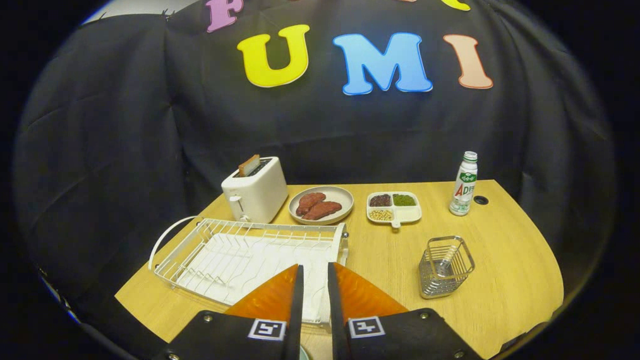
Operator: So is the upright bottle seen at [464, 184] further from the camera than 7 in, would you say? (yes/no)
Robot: Yes
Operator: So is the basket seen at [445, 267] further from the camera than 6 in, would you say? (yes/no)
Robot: Yes
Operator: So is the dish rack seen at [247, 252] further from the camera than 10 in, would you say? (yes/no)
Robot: Yes
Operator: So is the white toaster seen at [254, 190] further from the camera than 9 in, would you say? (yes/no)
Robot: Yes
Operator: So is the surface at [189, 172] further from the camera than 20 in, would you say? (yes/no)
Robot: Yes
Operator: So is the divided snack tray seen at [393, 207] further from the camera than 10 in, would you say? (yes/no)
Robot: Yes
